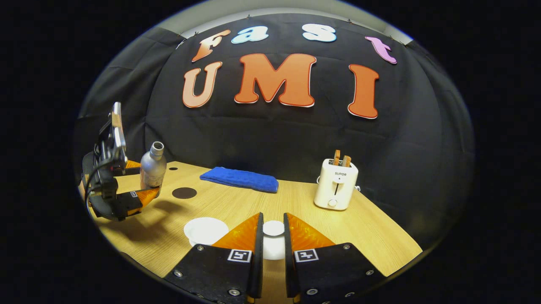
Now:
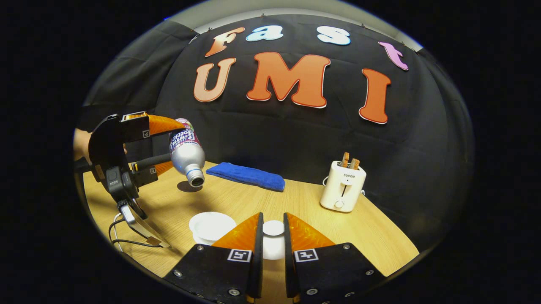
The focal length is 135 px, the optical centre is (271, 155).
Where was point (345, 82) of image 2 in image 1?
[332, 79]
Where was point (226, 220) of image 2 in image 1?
[219, 225]
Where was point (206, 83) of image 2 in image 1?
[194, 89]
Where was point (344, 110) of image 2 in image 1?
[332, 108]
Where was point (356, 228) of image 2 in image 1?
[351, 226]
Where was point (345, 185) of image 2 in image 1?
[337, 184]
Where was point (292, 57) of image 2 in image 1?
[277, 57]
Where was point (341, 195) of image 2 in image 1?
[334, 193]
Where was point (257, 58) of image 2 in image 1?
[243, 60]
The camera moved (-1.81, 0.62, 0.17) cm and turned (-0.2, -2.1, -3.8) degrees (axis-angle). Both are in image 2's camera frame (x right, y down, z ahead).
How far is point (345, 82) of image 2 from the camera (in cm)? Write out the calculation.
Same point in image 1: (332, 79)
Lens distortion: too large to triangulate
Depth by eye ~ 43.7 cm
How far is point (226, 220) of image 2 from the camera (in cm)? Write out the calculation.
Same point in image 1: (219, 225)
Lens distortion: too large to triangulate
Depth by eye ~ 21.4 cm
